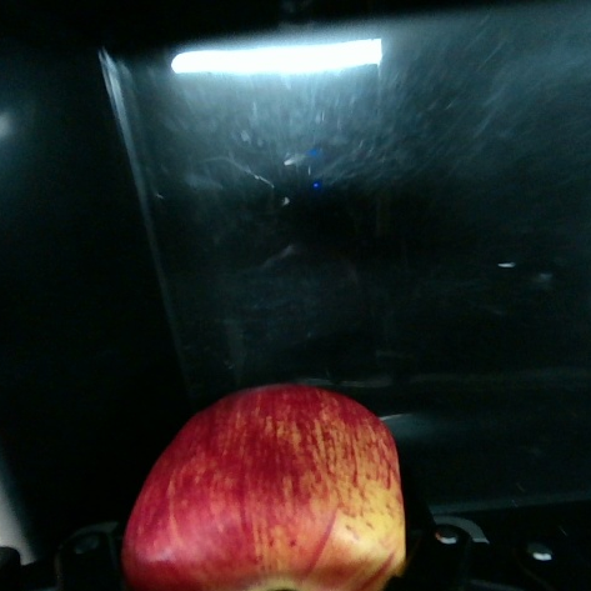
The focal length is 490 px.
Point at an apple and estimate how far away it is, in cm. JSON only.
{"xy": [270, 500], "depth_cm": 10.8}
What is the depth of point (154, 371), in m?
0.194
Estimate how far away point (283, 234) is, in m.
0.183
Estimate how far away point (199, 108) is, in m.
0.168
